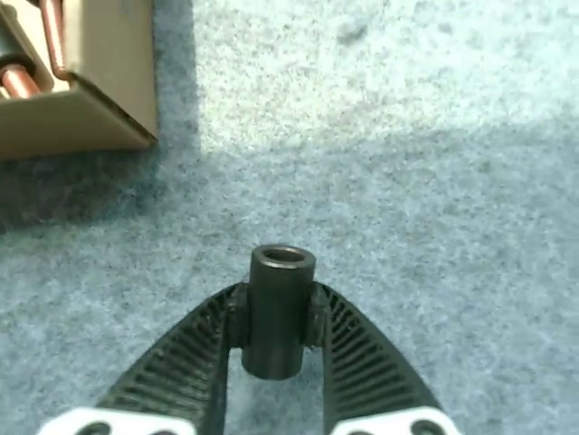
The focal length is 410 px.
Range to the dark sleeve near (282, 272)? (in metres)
0.111 metres
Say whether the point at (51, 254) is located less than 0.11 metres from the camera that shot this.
No
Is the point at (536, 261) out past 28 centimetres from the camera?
No
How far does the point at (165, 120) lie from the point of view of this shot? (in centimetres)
15.6 centimetres
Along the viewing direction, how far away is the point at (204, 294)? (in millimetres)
146 millimetres
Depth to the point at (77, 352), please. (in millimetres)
145 millimetres
